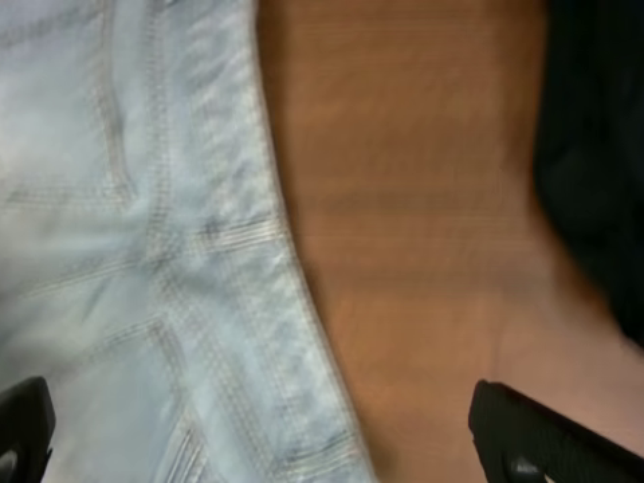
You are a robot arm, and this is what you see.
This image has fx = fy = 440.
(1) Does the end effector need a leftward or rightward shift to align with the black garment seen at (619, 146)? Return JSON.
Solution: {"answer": "right"}
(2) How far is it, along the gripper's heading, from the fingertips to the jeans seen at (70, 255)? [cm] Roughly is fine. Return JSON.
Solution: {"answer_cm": 21}
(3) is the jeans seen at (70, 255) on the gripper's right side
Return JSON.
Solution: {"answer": false}
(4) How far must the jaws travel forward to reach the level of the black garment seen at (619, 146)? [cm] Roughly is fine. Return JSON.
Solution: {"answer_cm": 13}
